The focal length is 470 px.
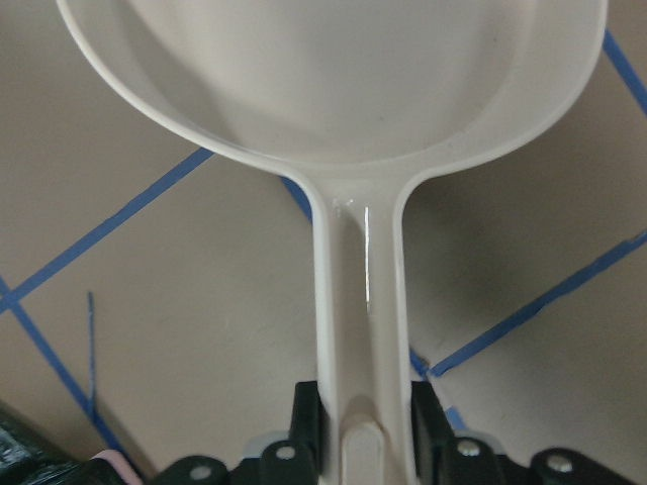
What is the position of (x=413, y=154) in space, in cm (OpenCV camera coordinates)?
(3.8, -4.0, 20.6)

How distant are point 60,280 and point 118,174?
0.321ft

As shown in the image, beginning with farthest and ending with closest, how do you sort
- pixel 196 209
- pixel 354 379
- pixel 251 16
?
pixel 196 209 > pixel 251 16 > pixel 354 379

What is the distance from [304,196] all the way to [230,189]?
0.06m

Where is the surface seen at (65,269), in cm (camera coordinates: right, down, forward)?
(-20.6, 2.0, 36.9)

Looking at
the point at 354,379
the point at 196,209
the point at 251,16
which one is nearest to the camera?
the point at 354,379

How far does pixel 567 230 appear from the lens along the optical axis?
1.130ft

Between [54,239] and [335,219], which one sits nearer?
[335,219]

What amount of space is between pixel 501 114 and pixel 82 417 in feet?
1.25

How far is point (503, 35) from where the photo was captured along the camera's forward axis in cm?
20.9

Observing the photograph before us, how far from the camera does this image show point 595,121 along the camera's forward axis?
336mm

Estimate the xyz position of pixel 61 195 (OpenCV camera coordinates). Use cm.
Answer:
(-20.6, -3.8, 36.3)

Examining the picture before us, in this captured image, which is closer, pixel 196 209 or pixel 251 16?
pixel 251 16

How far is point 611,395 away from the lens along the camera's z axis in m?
0.35

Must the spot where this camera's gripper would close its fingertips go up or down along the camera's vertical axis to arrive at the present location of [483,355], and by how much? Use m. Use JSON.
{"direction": "down", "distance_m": 0.027}

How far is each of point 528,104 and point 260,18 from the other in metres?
0.12

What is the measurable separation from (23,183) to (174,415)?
217mm

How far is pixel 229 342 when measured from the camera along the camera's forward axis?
368 mm

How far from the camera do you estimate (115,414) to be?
378 mm

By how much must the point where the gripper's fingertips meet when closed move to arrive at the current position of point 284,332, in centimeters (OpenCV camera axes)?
(-4.5, 1.1, 20.4)

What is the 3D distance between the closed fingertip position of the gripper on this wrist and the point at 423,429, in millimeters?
33

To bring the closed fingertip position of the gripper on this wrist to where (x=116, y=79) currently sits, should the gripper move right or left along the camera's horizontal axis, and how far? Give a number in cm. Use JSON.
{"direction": "left", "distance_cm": 8.1}

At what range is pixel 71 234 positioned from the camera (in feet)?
1.20

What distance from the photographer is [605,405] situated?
356 millimetres

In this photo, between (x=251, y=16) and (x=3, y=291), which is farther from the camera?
(x=3, y=291)

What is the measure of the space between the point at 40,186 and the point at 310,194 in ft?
1.01

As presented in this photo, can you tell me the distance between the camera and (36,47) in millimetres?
352
